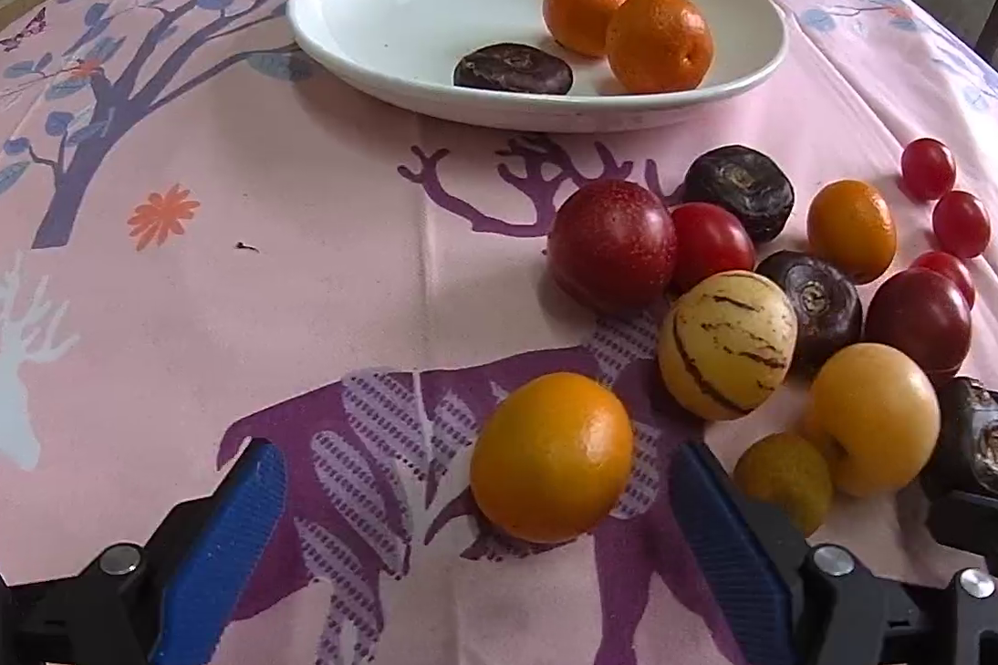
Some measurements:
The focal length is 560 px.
Query: Can I get the width of the mandarin?
1. 76 mm 2. 8 mm 3. 35 mm 4. 16 mm
Result: 3
Query: The mandarin or the white plate, which one's closer?
1. the white plate 2. the mandarin
Result: 2
